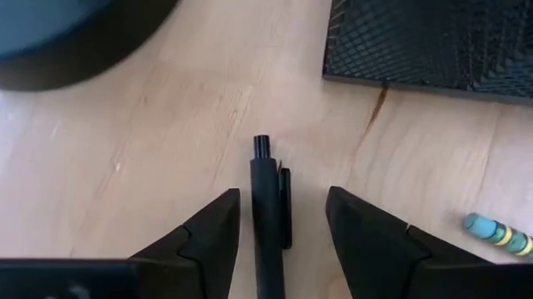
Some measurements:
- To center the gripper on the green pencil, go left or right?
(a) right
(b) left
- a
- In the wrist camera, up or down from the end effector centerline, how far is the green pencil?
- Down 0.002 m.
